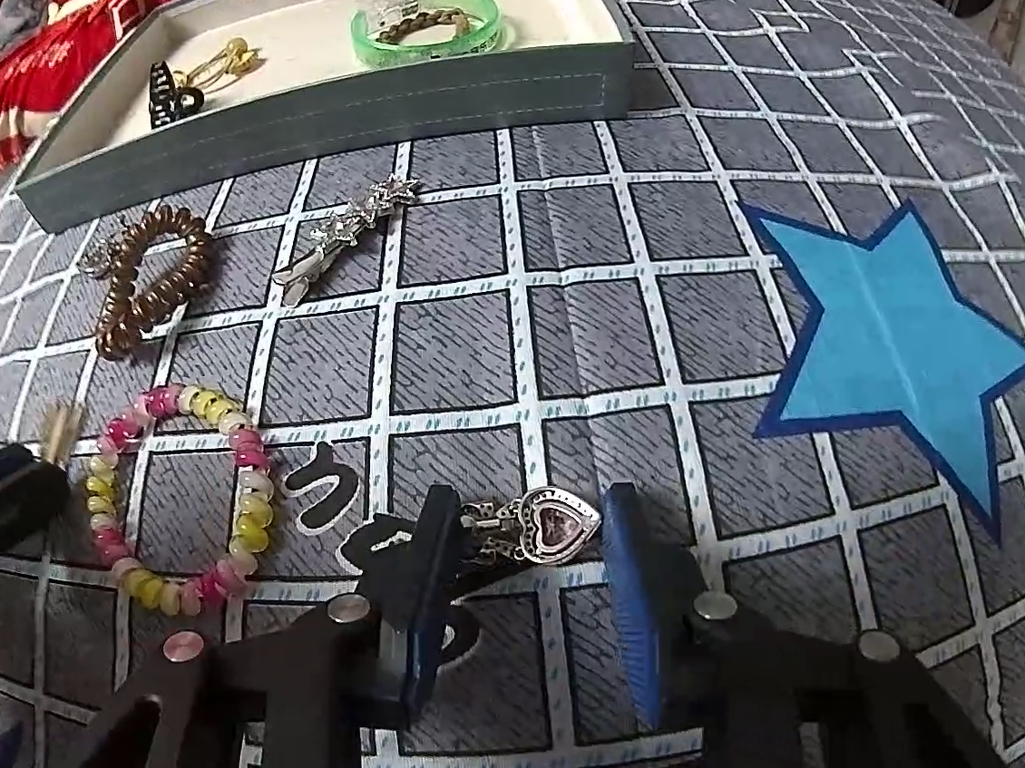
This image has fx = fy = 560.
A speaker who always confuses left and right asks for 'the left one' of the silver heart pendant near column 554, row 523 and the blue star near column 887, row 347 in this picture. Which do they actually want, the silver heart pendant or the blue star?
The blue star.
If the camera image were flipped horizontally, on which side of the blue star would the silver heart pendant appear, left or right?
Right.
